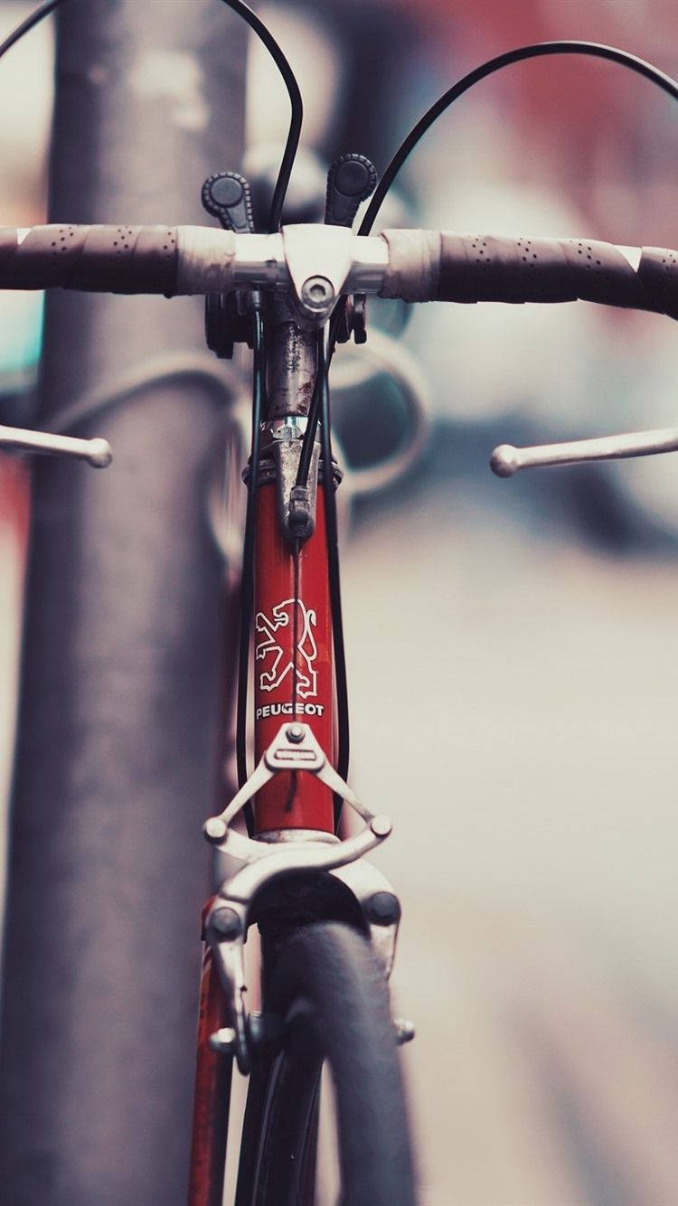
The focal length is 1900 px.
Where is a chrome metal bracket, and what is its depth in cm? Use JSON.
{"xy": [284, 863], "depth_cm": 75.1}
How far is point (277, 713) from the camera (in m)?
0.798
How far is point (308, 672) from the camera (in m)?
0.802
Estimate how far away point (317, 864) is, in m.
0.751
